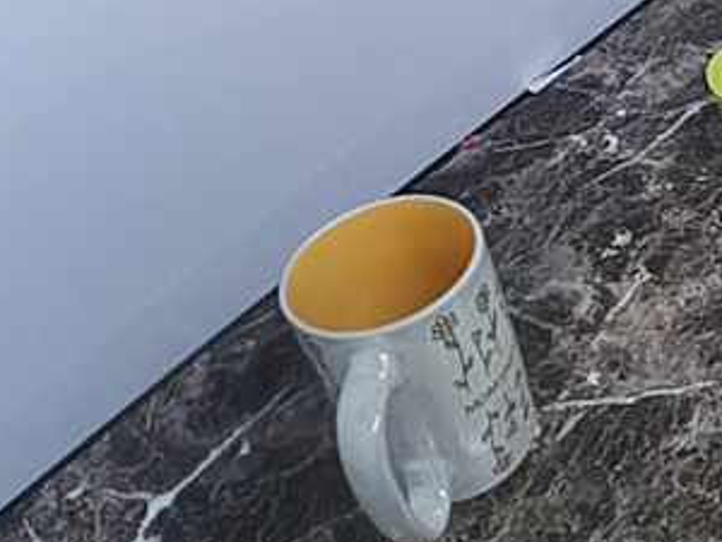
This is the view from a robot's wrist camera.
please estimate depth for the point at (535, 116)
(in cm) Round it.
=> Roughly 61 centimeters.
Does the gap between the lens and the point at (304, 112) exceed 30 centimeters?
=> Yes.
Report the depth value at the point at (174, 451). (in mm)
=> Close to 468 millimeters.
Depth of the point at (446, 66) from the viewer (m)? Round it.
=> Close to 0.62 meters.
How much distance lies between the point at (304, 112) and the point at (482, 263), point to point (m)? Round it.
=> They're about 0.28 meters apart.
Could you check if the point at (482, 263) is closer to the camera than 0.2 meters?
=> No.
